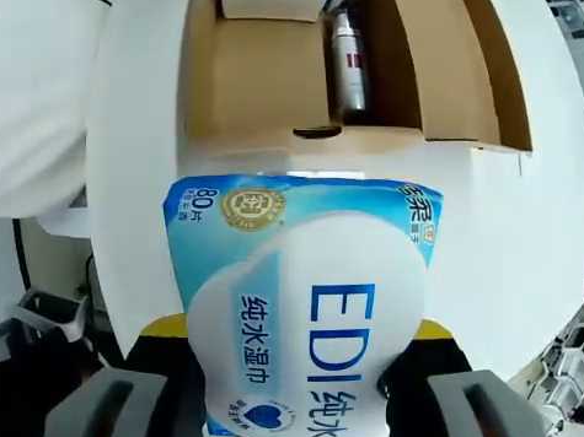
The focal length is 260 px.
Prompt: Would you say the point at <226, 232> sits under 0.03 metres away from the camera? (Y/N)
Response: N

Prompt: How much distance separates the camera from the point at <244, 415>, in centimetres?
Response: 7.2 centimetres

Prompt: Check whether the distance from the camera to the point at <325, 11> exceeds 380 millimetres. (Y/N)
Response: N

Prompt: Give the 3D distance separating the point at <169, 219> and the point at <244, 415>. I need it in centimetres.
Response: 7.4 centimetres

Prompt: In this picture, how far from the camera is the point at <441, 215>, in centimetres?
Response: 25.6 centimetres

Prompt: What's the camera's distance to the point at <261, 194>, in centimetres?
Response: 7.8 centimetres

